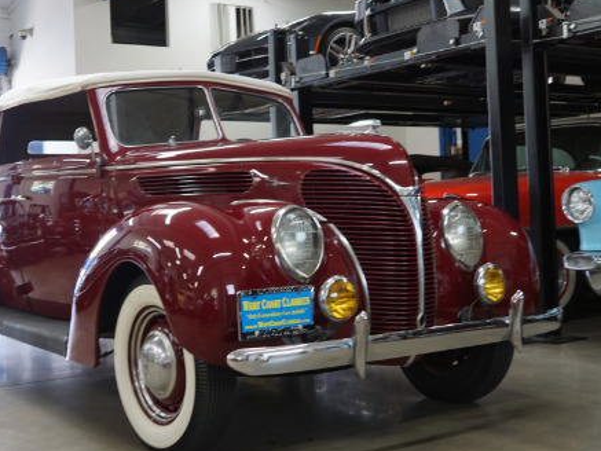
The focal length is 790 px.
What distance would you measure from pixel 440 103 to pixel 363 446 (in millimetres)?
6200

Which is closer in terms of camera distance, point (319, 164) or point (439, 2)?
point (319, 164)

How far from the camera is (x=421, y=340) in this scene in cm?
291

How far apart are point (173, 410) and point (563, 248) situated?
3.86 m

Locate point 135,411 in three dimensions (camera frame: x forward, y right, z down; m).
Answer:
(3.06, -0.65, 0.73)

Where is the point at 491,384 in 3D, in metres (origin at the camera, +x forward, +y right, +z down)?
(3.57, 0.85, 0.71)

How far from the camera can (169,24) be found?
13.5 meters

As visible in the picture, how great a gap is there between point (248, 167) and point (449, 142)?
12.4 metres

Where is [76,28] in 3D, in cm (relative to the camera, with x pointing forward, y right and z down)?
(1231, -354, -312)

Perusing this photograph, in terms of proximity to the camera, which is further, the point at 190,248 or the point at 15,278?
the point at 15,278

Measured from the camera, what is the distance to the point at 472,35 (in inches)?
214

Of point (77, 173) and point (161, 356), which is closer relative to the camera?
point (161, 356)

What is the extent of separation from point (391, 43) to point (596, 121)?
5.65 feet

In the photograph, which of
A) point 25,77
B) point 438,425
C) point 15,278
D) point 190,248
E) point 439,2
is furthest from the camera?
point 25,77

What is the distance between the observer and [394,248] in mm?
3089

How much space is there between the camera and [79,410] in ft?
12.2

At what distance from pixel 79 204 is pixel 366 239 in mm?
1537

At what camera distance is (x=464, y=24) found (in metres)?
5.60

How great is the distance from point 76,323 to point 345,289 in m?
1.19

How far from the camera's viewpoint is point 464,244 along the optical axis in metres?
3.32

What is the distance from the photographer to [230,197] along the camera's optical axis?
3.29 m

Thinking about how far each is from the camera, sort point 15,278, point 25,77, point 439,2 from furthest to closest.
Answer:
point 25,77
point 439,2
point 15,278

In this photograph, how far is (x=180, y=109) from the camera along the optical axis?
13.0 feet
